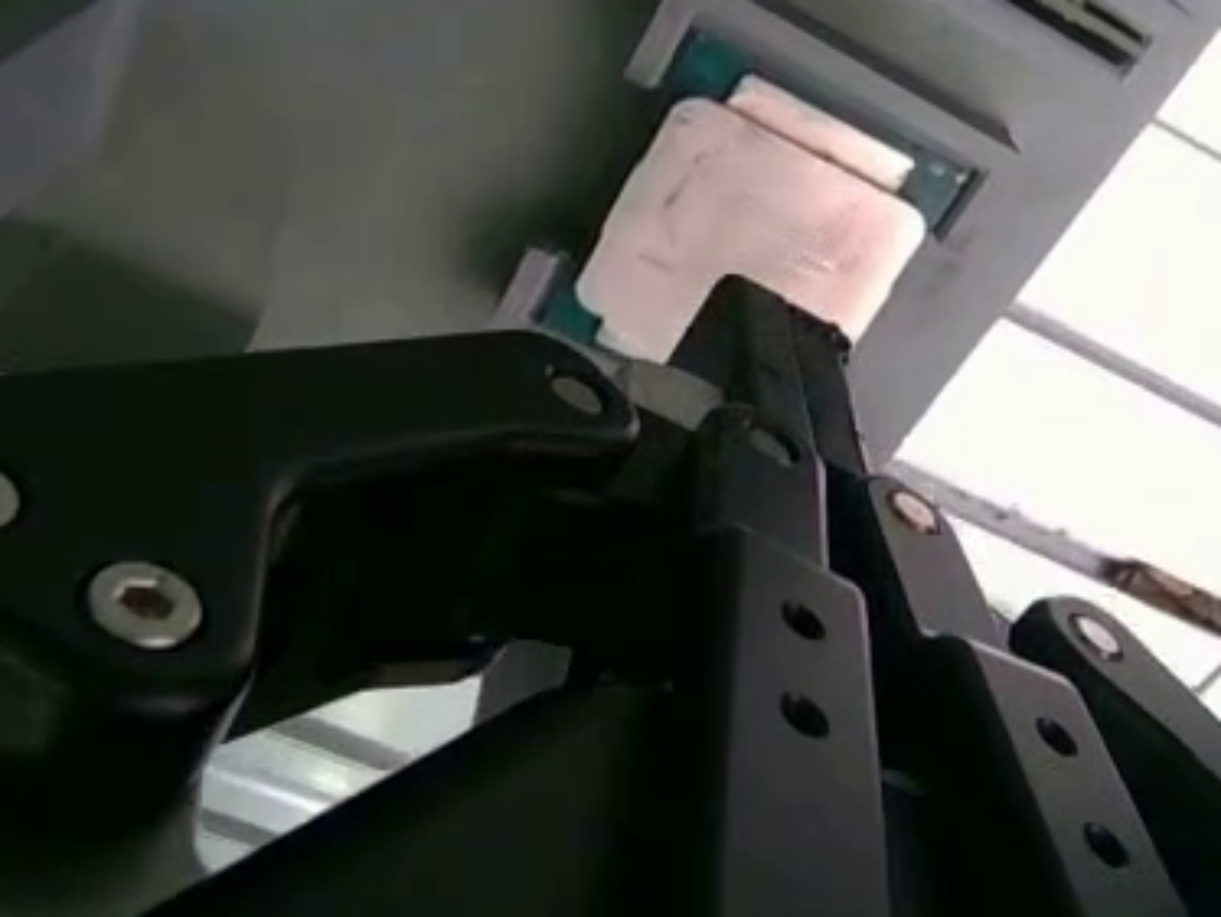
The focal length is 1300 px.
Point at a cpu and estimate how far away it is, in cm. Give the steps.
Position in the image: (726, 210)
Endpoints: (617, 195), (863, 331)
Size in the image = sqrt((863 - 617)^2 + (331 - 195)^2) = 281 px
True size ≈ 4.3 cm
Distance from the camera = focal length * true size / size in the image = 1300 * 4.3 / 281 = 19.9 cm
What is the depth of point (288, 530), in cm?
9.2
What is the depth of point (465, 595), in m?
0.111
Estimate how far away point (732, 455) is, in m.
0.121
